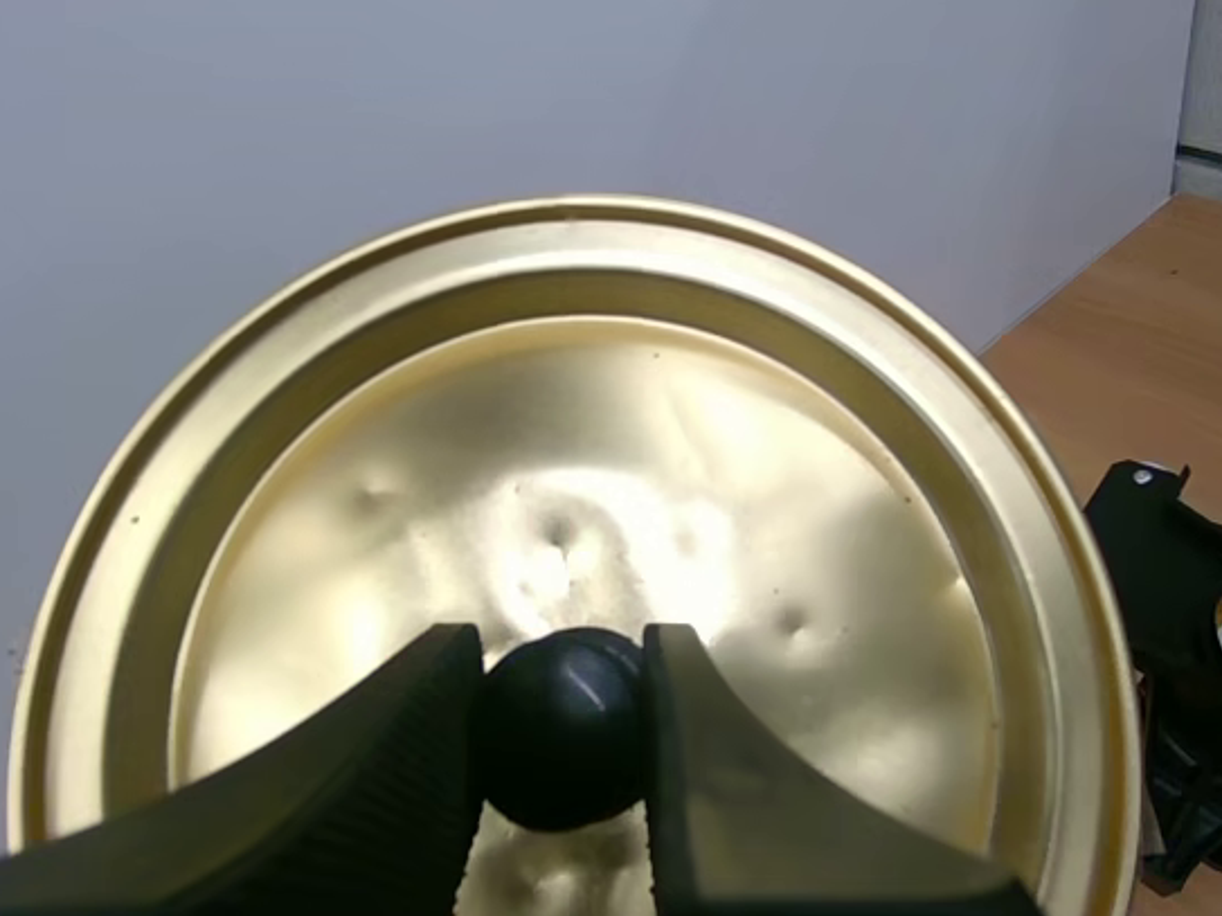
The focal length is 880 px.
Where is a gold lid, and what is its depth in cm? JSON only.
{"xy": [529, 419], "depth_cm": 15.3}
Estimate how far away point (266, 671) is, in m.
0.14
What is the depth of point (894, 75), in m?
0.48
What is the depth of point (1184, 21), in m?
0.61
